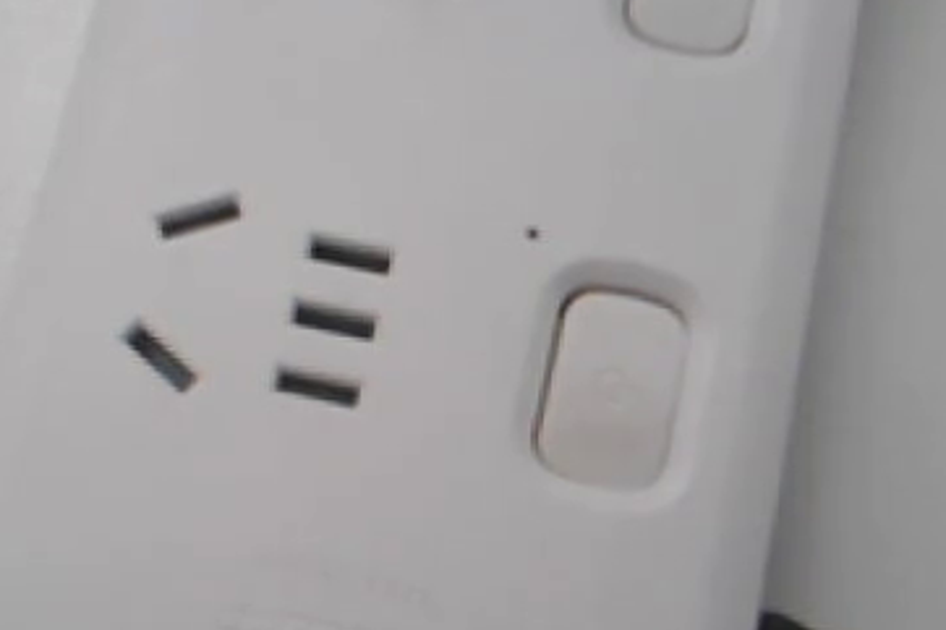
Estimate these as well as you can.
To reach the power strip, the switch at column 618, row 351 would have to move horizontally in the image, toward the left.
Considering only the image's vertical axis, the way the power strip lies from the switch is down.
